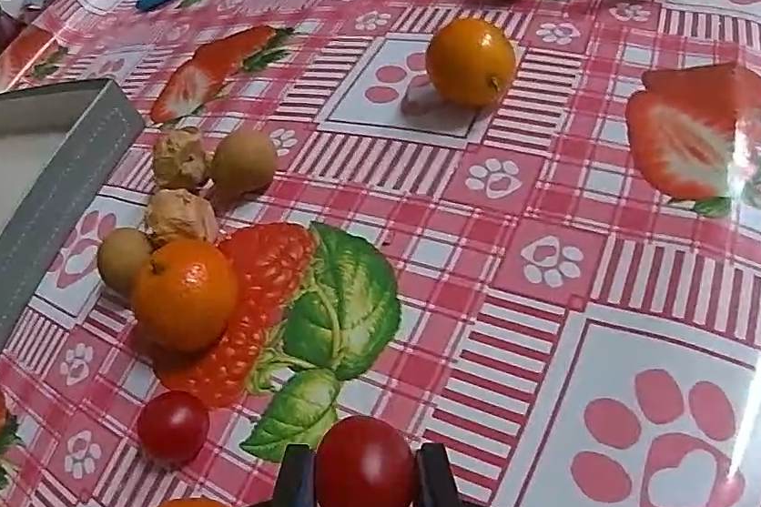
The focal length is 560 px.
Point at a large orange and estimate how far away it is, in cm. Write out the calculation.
Pixel: (185, 294)
Edges: (161, 345), (209, 243)
Apparent span = √((209 − 161)² + (345 − 243)²) = 113 px
Physical span ≈ 3.6 cm
Depth = focal length × physical span / apparent span = 560 × 3.6 / 113 = 17.8 cm
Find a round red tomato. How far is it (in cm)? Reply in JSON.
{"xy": [367, 479], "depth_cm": 10.5}
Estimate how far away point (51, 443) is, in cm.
19.1
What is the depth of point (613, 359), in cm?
14.1
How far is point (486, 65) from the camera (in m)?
0.181
